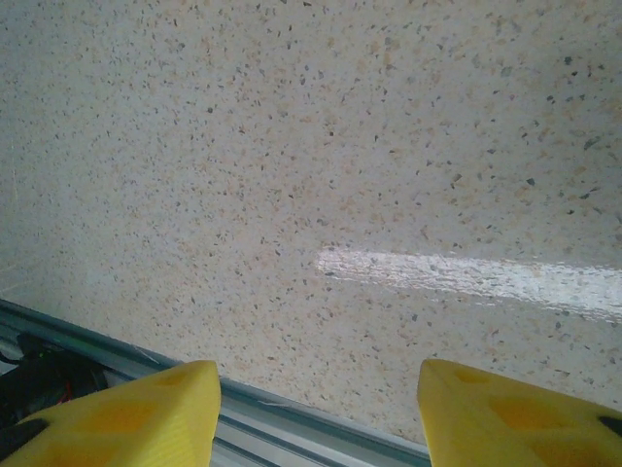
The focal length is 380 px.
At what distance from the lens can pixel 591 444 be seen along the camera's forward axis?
0.186 ft

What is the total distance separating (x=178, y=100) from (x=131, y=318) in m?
0.210

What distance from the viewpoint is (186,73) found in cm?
20.9

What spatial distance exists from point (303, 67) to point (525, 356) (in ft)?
0.520

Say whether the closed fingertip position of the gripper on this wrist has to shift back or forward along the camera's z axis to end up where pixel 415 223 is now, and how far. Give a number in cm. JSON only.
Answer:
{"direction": "forward", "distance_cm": 7.4}

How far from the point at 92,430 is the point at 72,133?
0.970 feet

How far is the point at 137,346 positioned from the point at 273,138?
0.262 m

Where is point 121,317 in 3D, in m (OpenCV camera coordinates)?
(-0.175, 0.074, 0.348)

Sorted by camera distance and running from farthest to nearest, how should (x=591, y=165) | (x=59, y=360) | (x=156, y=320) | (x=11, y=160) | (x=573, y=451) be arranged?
(x=59, y=360) > (x=11, y=160) > (x=156, y=320) > (x=591, y=165) > (x=573, y=451)

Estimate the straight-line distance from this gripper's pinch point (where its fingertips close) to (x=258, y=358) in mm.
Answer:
177

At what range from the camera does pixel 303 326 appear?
0.225m

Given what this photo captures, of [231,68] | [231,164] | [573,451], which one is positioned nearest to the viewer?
[573,451]

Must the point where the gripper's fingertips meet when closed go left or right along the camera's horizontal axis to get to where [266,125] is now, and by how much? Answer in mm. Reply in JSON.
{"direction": "left", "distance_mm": 24}

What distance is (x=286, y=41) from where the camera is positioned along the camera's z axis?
0.562ft

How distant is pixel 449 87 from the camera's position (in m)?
0.142

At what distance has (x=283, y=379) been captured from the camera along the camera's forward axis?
0.251 metres

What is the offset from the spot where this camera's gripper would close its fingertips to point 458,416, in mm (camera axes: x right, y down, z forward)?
(26, -1, -23)

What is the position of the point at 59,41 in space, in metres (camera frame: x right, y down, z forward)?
(-0.175, -0.136, 0.261)

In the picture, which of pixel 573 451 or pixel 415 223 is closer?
pixel 573 451

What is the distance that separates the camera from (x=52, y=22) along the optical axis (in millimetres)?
258

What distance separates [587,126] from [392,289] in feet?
0.331

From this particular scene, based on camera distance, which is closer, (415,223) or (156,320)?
(415,223)

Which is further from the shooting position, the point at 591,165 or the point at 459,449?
the point at 591,165

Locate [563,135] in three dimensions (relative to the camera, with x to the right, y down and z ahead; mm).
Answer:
(85, -35, 128)

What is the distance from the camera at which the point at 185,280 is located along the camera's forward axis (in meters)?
0.275

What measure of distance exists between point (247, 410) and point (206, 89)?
23.2 cm

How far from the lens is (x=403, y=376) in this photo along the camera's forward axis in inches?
7.78
